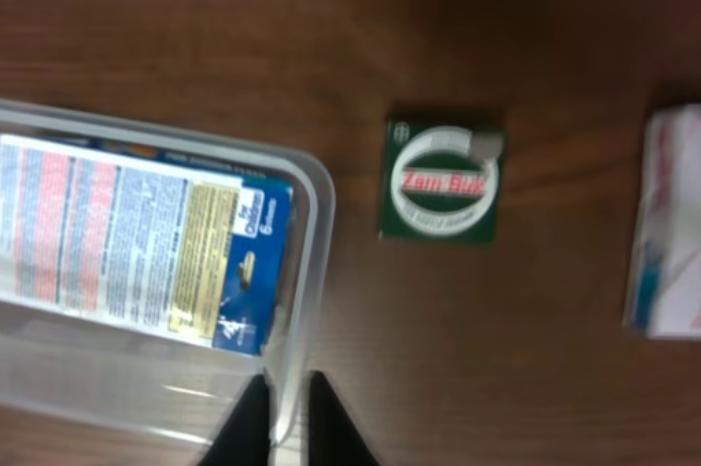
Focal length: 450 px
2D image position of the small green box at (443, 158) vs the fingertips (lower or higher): higher
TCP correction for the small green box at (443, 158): 82 mm right, 14 mm up
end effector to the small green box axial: 165 mm
